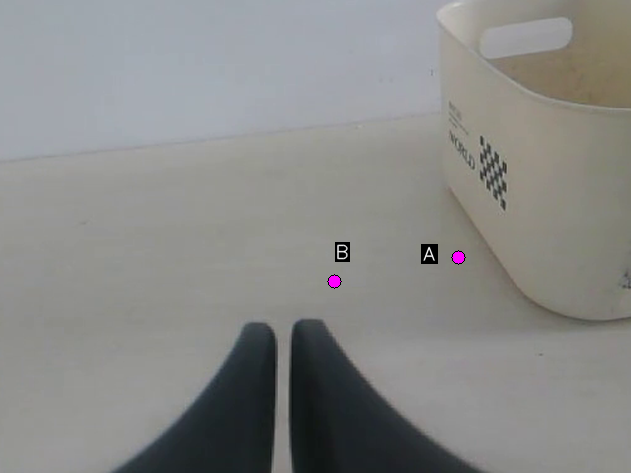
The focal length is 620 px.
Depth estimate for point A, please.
Somewhere near 46.3 cm.
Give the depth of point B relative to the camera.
Estimated at 45.2 cm.
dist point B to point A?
The distance is about 9.3 cm.
